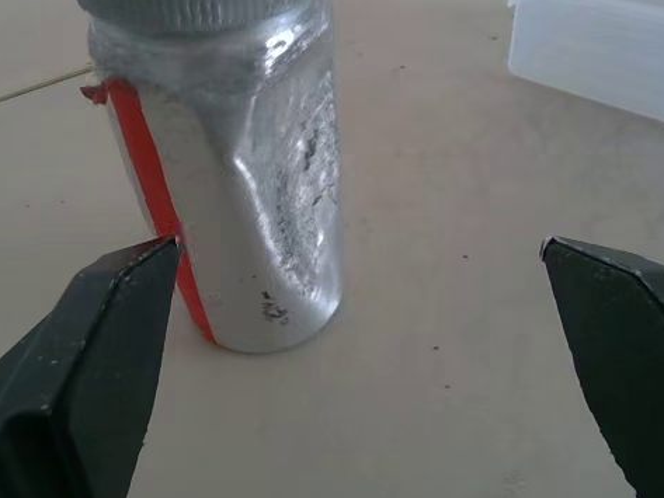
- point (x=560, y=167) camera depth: 0.22 m
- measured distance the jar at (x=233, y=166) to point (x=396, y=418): 0.08 m
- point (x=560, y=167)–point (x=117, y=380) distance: 0.20 m
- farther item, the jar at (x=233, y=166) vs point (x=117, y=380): the jar at (x=233, y=166)
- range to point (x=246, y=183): 0.12 m
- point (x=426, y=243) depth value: 0.19 m
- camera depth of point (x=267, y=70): 0.11 m
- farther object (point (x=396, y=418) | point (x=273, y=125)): point (x=396, y=418)
